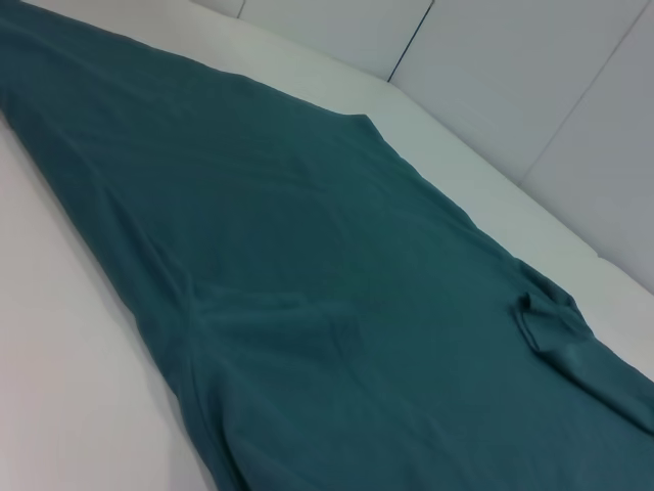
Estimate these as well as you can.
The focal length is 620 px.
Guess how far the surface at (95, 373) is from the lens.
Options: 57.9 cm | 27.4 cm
27.4 cm
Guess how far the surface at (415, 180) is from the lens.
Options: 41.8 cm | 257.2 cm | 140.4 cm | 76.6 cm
76.6 cm
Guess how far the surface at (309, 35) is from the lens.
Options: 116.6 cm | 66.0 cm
116.6 cm
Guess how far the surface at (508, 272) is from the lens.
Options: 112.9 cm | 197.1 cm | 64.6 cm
64.6 cm
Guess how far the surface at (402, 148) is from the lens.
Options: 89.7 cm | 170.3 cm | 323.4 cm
89.7 cm
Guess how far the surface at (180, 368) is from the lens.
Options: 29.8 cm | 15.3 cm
29.8 cm
